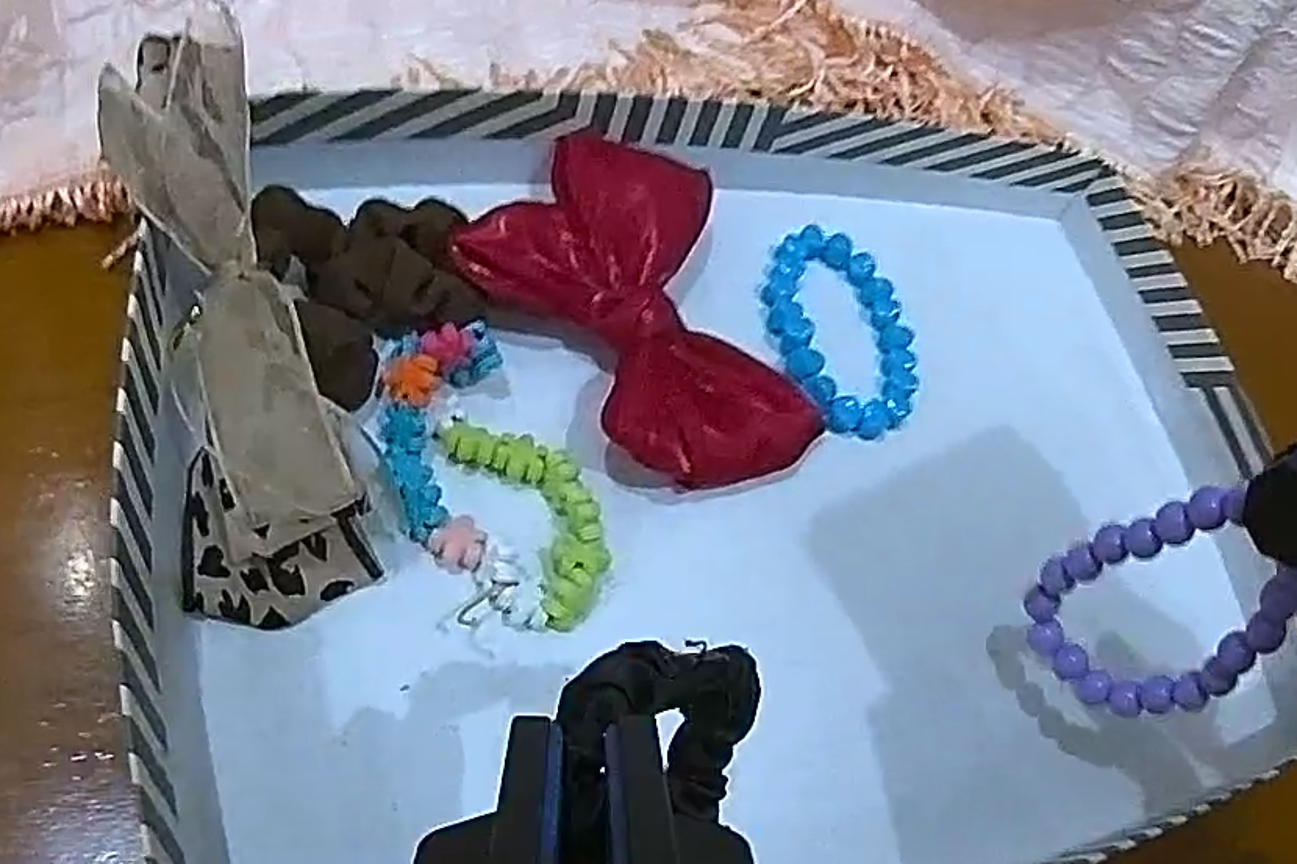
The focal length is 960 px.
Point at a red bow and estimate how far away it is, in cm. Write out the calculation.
Pixel: (591, 257)
Edges: (551, 188), (797, 459)
Apparent size = √((797 − 551)² + (459 − 188)²) = 366 px
Physical size ≈ 10.0 cm
Depth = focal length × physical size ÷ apparent size = 960 × 10.0 ÷ 366 = 26.2 cm
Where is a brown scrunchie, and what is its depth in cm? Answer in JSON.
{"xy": [374, 271], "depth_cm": 22.6}
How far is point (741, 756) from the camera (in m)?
0.215
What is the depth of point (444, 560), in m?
0.216
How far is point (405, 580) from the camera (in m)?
0.215
